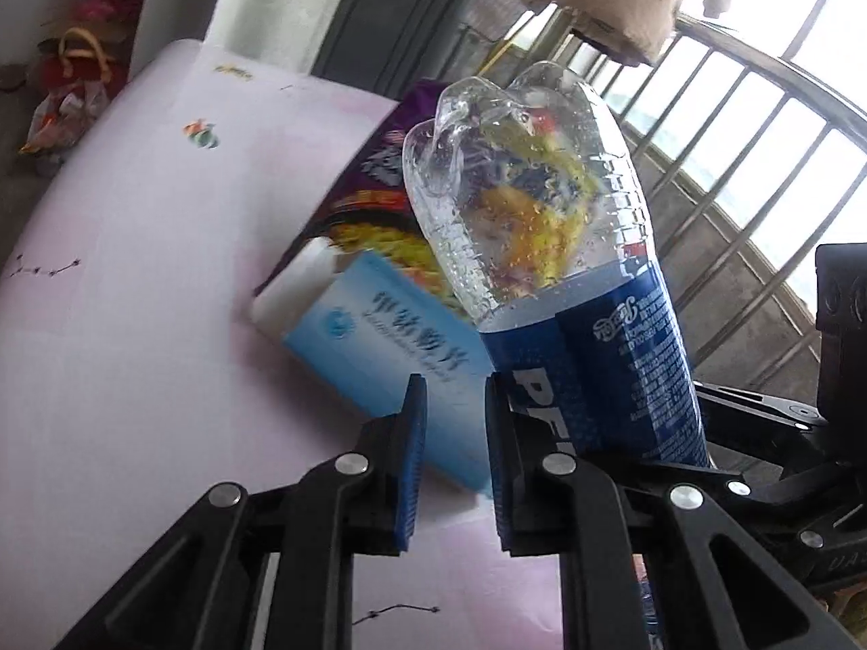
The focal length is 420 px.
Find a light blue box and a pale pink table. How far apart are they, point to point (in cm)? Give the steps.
Light blue box: at (390, 354), depth: about 20.6 cm
Pale pink table: at (120, 273), depth: about 18.8 cm
Offset in the image plane: about 17.5 cm
Depth offset = 20.6 - 18.8 = 1.8 cm
Total distance = sqrt(offset in the image plane^2 + depth offset^2) = sqrt(17.5^2 + 1.8^2) = 17.6 cm
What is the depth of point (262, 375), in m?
0.21
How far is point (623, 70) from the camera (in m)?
1.21
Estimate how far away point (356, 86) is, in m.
0.98
